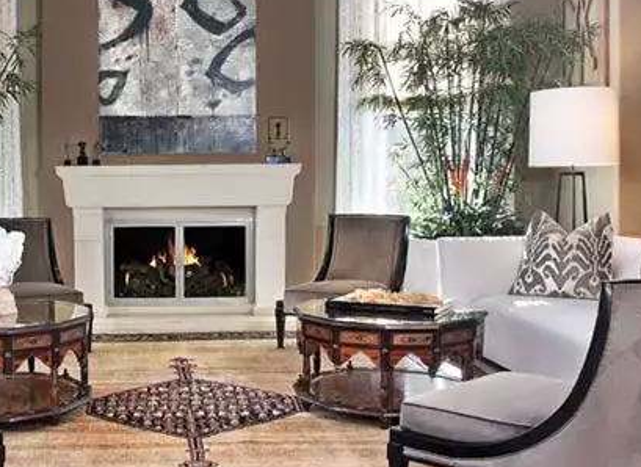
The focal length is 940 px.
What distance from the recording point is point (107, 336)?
6.19 metres

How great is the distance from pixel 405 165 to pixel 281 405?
10.5ft

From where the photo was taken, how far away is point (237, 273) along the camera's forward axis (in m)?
7.06

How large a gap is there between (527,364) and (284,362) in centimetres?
139

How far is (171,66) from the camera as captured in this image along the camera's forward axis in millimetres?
6981

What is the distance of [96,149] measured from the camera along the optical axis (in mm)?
6931

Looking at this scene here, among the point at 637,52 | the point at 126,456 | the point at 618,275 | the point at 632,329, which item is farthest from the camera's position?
the point at 637,52

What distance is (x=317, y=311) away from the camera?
4412mm

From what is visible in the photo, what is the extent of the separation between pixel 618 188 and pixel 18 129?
4295mm

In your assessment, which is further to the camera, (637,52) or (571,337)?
(637,52)

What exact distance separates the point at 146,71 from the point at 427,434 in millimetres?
4573

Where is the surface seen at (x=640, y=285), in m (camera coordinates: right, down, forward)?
(0.87, 0.14, 2.75)

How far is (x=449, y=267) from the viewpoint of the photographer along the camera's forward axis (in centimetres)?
547

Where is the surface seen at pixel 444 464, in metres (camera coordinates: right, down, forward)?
(0.37, 0.71, 3.04)

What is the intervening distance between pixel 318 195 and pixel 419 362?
7.27 ft

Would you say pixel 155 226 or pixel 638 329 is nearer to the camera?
pixel 638 329

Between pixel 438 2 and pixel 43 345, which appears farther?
pixel 438 2

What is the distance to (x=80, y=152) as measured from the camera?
22.4ft

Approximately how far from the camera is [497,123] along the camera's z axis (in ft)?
22.8

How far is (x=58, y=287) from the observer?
5.44 m

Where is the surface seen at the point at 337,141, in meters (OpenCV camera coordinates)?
(0.13, -0.71, 7.31)

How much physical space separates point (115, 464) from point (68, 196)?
136 inches

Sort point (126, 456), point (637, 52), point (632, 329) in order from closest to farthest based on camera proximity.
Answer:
point (632, 329), point (126, 456), point (637, 52)
